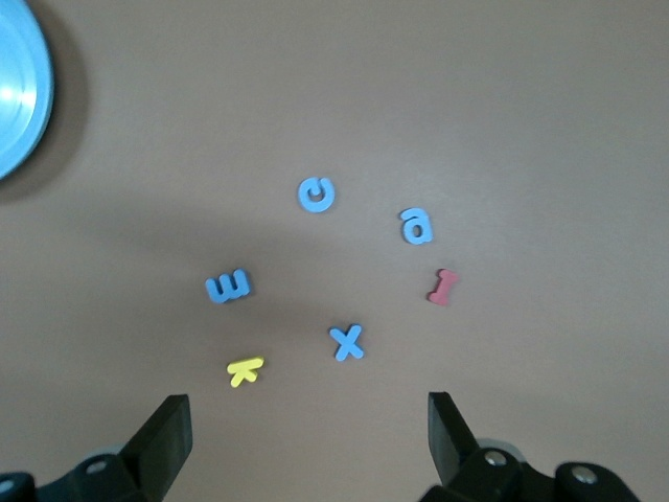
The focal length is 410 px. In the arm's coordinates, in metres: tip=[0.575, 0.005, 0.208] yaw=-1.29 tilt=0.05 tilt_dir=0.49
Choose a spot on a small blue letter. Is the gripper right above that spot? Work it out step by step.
Small blue letter: pixel (224, 292)
Going straight down, the gripper lands at: (325, 301)
Offset right in the image ≈ -0.091 m
Offset up in the image ≈ 0.012 m
Image right, in the arm's axes = (cos(yaw), sin(yaw)) = (cos(-1.29), sin(-1.29)) = (0.277, -0.961)
Image up, in the arm's axes = (-sin(yaw), cos(yaw)) = (0.961, 0.277)
Move = offset right * image right + offset up * image up = -0.091 * (0.277, -0.961) + 0.012 * (0.961, 0.277) = (-0.014, 0.091) m
Target = tip + move = (0.575, 0.005) + (-0.014, 0.091) = (0.561, 0.096) m
Distance to move = sqrt((-0.014)^2 + 0.091^2) = 0.092 m
Lined up (within 0.02 m)? 0.092 >= 0.02, so no
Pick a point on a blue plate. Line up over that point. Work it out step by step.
Blue plate: pixel (26, 73)
Going straight down, the gripper lands at: (325, 301)
Offset right in the image ≈ -0.259 m
Offset up in the image ≈ 0.207 m
Image right, in the arm's axes = (cos(yaw), sin(yaw)) = (cos(-1.29), sin(-1.29)) = (0.277, -0.961)
Image up, in the arm's axes = (-sin(yaw), cos(yaw)) = (0.961, 0.277)
Move = offset right * image right + offset up * image up = -0.259 * (0.277, -0.961) + 0.207 * (0.961, 0.277) = (0.127, 0.306) m
Target = tip + move = (0.575, 0.005) + (0.127, 0.306) = (0.702, 0.311) m
Distance to move = sqrt(0.127^2 + 0.306^2) = 0.331 m
Lined up before moving (within 0.02 m)? 0.331 >= 0.02, so no
